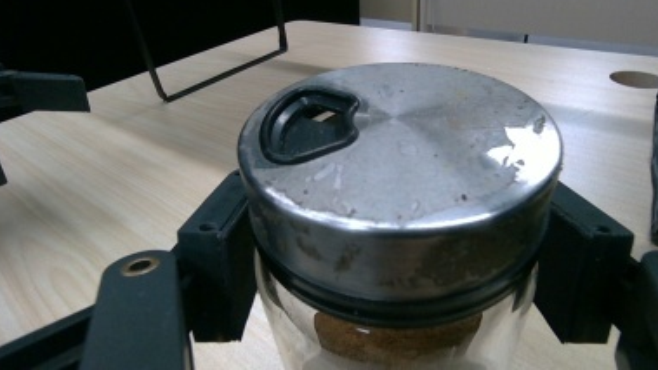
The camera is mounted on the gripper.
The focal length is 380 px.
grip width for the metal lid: 5 cm
